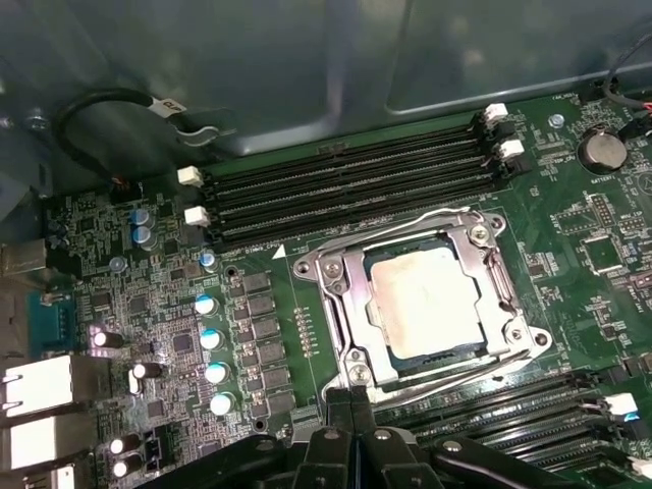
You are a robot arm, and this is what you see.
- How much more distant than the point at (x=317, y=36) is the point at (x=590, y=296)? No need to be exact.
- About 4 cm.
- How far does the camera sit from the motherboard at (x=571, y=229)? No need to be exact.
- About 19 cm.
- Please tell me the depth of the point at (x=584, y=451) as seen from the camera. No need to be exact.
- About 16 cm.
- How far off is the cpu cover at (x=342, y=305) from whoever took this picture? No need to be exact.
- About 18 cm.
